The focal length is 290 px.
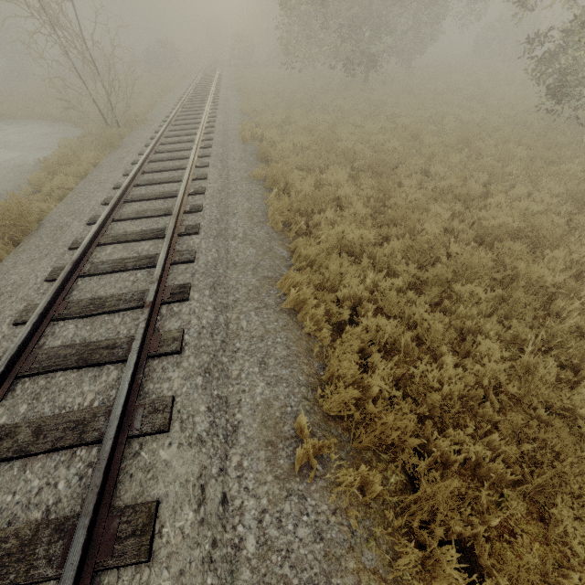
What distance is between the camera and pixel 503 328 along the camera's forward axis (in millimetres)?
4441

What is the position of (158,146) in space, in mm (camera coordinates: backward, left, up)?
(-10766, 4929, 5366)

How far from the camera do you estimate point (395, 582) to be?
245cm

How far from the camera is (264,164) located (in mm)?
9055

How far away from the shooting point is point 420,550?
2.74m

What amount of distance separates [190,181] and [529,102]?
52.2 feet

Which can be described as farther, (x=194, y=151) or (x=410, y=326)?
(x=194, y=151)

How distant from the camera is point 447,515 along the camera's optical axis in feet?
9.33

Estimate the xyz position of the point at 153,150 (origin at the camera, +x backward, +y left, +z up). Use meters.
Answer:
(-10.15, 4.84, 4.93)

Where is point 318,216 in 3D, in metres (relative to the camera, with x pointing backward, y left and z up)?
(-6.89, -0.61, 1.80)

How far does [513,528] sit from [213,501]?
2.90 m

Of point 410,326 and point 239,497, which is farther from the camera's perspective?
point 410,326

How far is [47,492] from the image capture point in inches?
105

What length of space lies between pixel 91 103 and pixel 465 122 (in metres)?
23.1

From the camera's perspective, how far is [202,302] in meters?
4.45

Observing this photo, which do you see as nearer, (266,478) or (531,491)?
(266,478)

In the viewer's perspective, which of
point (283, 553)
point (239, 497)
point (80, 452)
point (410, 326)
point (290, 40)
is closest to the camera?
point (283, 553)

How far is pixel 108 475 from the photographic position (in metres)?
2.64

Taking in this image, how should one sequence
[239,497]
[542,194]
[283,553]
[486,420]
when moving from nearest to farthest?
1. [283,553]
2. [239,497]
3. [486,420]
4. [542,194]

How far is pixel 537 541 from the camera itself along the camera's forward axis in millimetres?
2770
